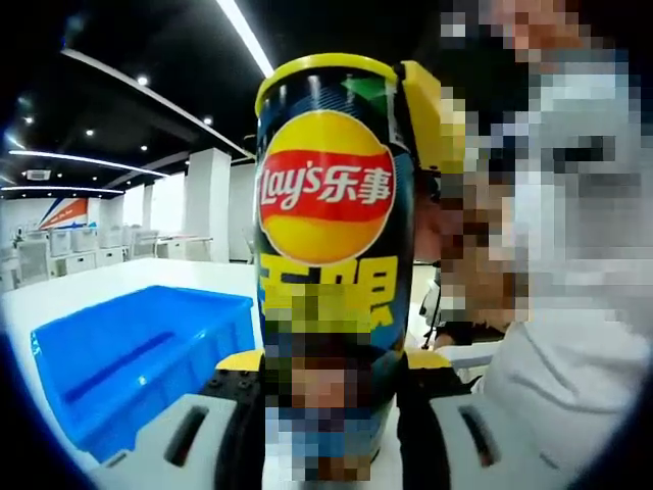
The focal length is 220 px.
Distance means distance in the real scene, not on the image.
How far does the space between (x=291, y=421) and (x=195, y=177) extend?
4721mm

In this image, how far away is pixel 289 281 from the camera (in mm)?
59

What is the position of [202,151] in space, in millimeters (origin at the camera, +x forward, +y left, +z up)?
(3538, 2717, 2012)

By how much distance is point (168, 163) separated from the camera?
150.10 inches

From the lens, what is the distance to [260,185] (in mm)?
61

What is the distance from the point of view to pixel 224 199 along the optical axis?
3.953 meters

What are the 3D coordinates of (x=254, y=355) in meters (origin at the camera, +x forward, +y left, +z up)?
(0.088, 0.037, -0.050)

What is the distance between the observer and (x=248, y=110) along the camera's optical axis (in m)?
2.801

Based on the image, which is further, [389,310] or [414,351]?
[414,351]

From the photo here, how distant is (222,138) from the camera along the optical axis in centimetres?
333.9

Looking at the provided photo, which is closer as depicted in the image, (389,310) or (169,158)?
(389,310)

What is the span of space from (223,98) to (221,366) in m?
3.574

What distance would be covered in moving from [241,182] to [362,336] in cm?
533.6

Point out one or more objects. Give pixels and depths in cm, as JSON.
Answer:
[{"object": "chip container", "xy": [329, 255], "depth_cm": 5.6}]

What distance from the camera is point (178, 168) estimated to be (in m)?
4.138

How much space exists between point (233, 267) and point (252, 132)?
384.9cm

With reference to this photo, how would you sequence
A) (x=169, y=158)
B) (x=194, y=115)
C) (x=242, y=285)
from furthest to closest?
(x=169, y=158) > (x=194, y=115) > (x=242, y=285)

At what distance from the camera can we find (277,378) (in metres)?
0.067
